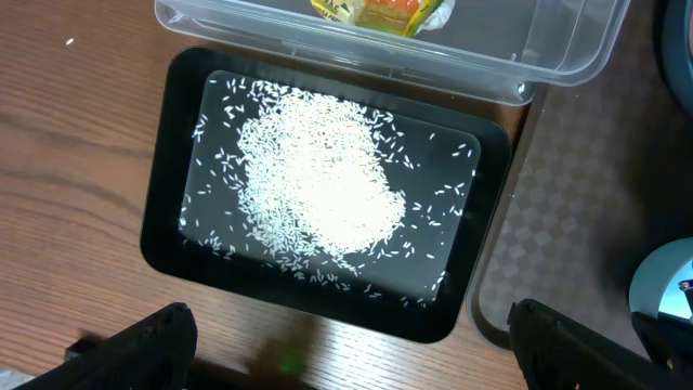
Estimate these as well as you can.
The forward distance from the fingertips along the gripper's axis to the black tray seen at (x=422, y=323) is 16 centimeters.
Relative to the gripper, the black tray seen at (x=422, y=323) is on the right.
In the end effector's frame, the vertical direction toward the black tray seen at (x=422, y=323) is down.
